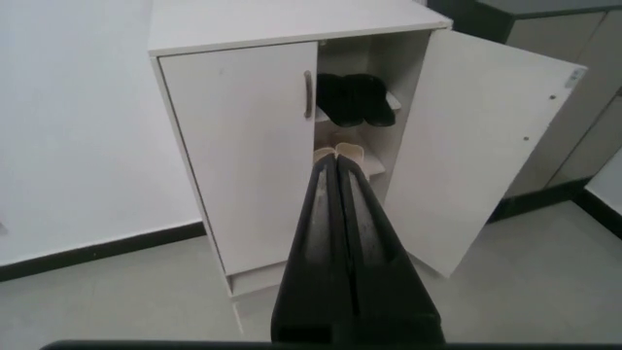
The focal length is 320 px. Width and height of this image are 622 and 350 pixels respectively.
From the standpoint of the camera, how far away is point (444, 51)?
0.544m

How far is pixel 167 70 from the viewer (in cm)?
42.5

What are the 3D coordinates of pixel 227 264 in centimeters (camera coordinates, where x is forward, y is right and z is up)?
(77.7, -20.0, -20.9)

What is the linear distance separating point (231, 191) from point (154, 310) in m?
0.526

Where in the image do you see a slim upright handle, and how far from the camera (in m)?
[308,94], 0.517 m

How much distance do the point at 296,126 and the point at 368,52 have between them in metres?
0.372

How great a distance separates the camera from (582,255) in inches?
42.43

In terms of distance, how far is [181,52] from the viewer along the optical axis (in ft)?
1.353

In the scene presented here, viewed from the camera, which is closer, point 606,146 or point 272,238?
point 272,238

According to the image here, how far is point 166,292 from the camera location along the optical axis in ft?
3.036

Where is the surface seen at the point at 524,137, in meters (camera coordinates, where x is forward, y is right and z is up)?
(0.528, 0.357, 0.069)

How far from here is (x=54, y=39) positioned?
0.586 meters

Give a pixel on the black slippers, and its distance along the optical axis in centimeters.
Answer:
[355,98], 67.5 centimeters

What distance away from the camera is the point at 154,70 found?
41.7cm

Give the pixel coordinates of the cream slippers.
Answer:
[350, 149]

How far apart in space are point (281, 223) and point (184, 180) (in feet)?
1.123

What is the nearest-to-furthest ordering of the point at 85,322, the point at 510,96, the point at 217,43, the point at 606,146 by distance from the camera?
the point at 217,43
the point at 510,96
the point at 85,322
the point at 606,146

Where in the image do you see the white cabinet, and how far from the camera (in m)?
(282, 21), 0.477 m

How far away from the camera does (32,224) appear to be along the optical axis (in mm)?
839

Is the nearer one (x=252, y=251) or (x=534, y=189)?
(x=252, y=251)

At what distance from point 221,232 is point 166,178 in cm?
29.9
